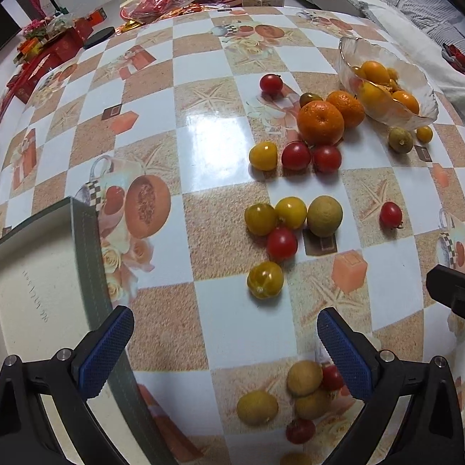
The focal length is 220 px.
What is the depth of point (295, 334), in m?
0.139
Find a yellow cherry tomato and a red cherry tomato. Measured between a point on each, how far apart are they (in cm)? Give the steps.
Yellow cherry tomato: at (264, 281), depth ≈ 13.0 cm
Red cherry tomato: at (282, 243), depth ≈ 13.4 cm
Gap in the image plane ≈ 2.6 cm
Depth gap = 13.4 − 13.0 = 0.4 cm
Total distance = √(gap in the image plane² + depth gap²) = √(2.6² + 0.4²) = 2.6 cm
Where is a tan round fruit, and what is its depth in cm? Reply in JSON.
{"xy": [304, 378], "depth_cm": 11.6}
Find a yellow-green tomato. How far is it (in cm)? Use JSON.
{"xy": [262, 155], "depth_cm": 14.5}
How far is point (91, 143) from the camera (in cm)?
18.5
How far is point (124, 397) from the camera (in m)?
0.115
